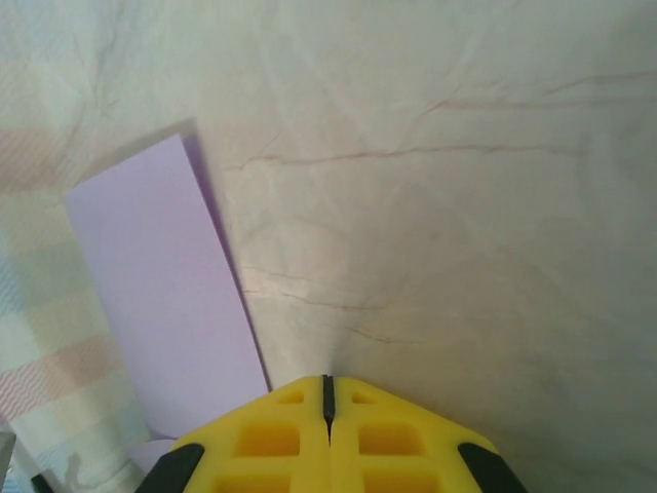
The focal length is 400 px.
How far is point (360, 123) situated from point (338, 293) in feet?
0.117

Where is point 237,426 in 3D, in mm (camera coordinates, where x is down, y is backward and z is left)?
(31, -69, 15)

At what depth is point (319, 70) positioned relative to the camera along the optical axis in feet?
0.246

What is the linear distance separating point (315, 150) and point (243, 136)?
0.85 inches

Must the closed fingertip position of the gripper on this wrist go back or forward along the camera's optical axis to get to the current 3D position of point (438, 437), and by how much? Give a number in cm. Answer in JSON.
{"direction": "back", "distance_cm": 2.8}

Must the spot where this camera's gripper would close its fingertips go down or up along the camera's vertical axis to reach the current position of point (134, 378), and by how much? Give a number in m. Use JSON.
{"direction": "down", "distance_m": 0.022}

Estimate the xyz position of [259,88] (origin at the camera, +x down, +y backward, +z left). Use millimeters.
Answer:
(-34, -86, 14)

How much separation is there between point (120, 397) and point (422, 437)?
17.8 centimetres

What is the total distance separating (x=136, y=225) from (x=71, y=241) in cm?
6.4

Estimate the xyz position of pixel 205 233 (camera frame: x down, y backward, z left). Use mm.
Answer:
(-4, -114, 33)

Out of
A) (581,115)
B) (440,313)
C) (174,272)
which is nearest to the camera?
(581,115)

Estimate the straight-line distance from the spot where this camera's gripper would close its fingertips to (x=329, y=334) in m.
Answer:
0.015

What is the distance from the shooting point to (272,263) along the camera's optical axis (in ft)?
0.324

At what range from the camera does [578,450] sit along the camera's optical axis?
0.064 metres

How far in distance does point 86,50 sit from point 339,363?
0.125 meters

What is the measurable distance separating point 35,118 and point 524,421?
0.208m

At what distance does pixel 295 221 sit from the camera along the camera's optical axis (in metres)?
0.090

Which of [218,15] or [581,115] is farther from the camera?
[218,15]

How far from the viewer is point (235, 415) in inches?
2.85

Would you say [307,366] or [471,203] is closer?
[471,203]

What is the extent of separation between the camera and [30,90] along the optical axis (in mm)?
167

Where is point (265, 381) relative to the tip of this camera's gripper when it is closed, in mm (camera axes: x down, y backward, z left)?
(3, -22, 18)

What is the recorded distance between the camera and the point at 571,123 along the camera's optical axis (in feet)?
0.173

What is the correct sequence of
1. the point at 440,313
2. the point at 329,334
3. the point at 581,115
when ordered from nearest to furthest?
1. the point at 581,115
2. the point at 440,313
3. the point at 329,334

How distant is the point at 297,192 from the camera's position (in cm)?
8.7

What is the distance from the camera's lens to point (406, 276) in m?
0.076

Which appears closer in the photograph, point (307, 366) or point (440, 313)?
point (440, 313)
